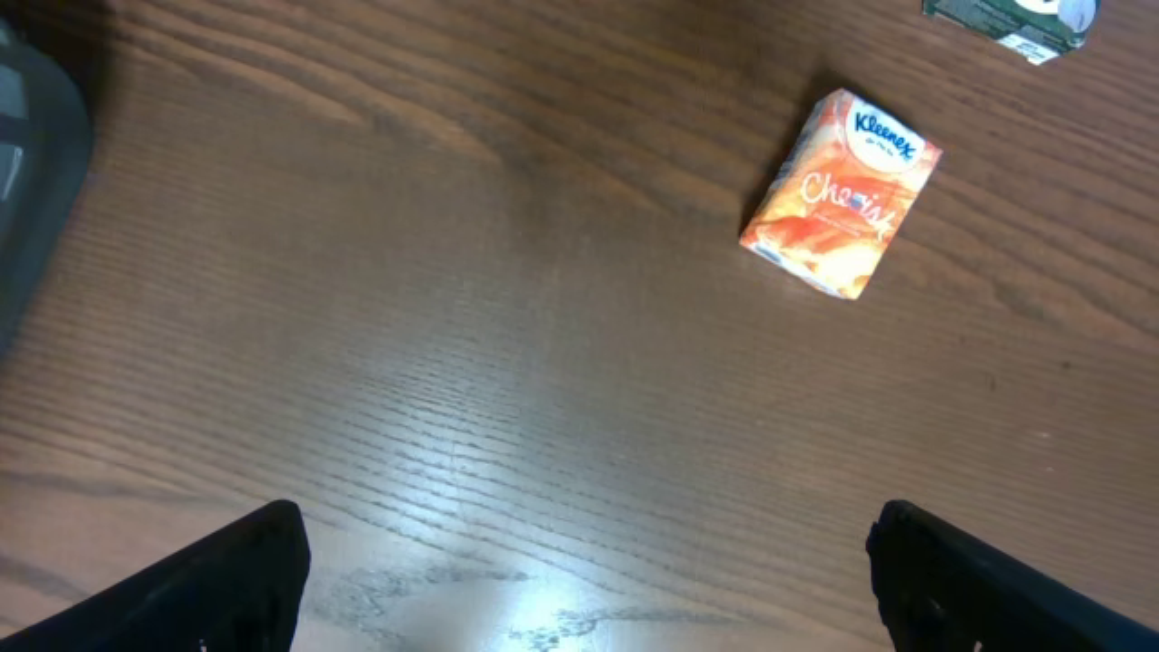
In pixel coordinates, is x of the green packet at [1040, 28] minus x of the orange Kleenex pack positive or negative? positive
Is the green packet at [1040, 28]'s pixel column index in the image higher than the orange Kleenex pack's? yes
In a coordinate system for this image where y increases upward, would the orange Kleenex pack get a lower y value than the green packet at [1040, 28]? yes
